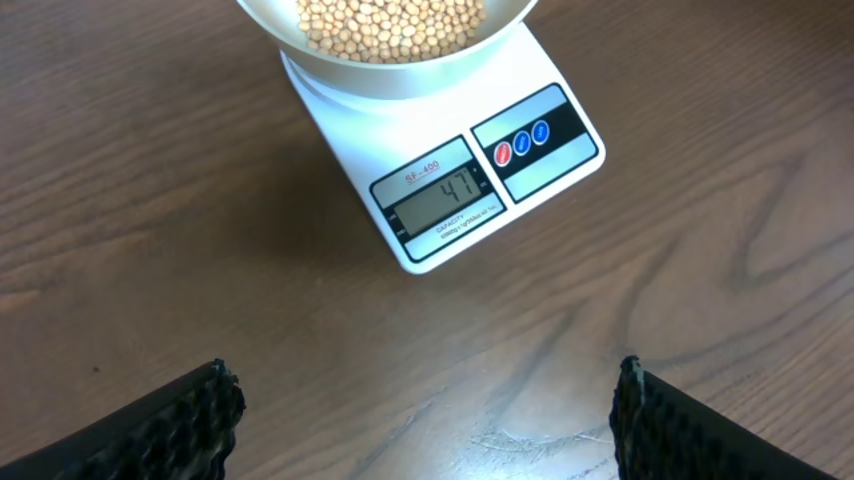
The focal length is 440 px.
### What is the white scale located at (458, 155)'s position relative to the fingertips, in the tool frame? Reply in plain English.
It needs 1.7 centimetres right, 0.1 centimetres up and 19.6 centimetres forward.

### Quick one: lateral offset from the jaws to the display located at (455, 191)? Reply in plain English.
I'd say 1.6 centimetres right.

### how far do the fingers have to go forward to get to the display located at (455, 191)
Reply in plain English.
18.4 centimetres forward.

